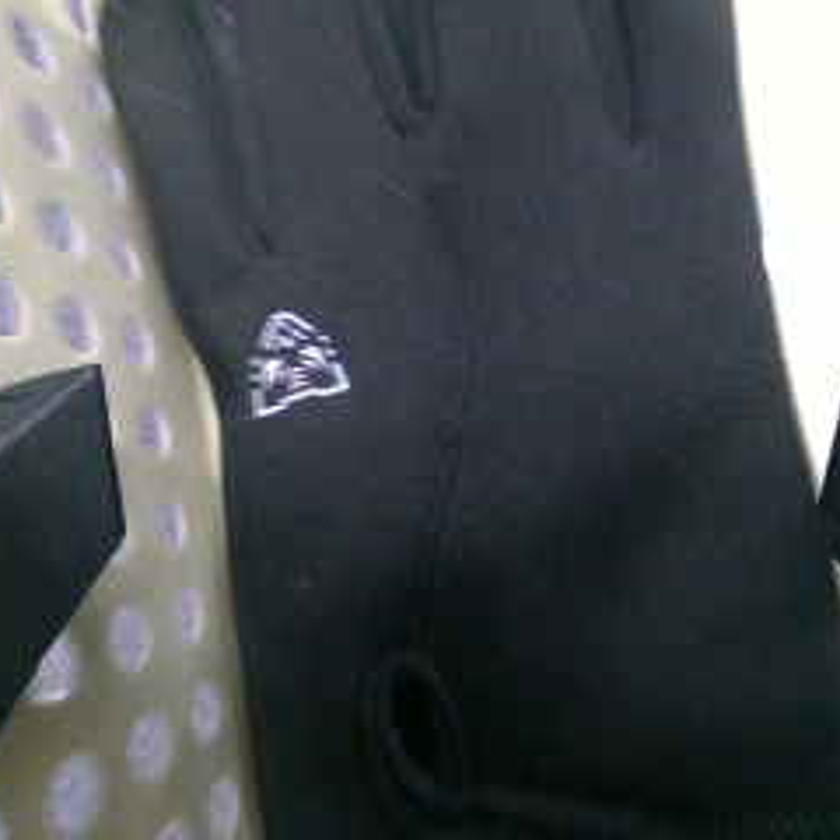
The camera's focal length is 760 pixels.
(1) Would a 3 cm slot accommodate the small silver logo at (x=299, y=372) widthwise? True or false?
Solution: true
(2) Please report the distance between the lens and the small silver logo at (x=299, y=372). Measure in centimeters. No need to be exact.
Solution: 10 cm
